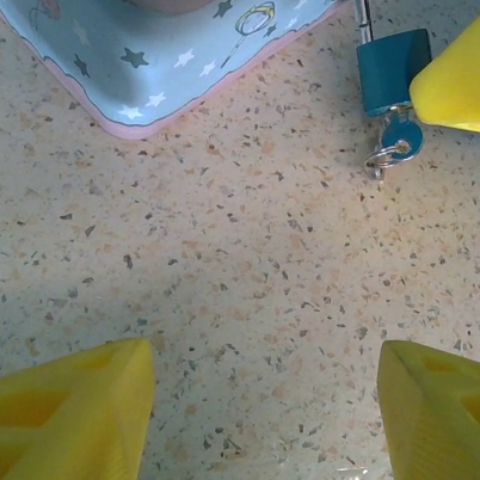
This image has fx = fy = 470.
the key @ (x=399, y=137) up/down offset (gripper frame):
18 mm up
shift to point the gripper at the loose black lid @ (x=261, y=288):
loose black lid not found
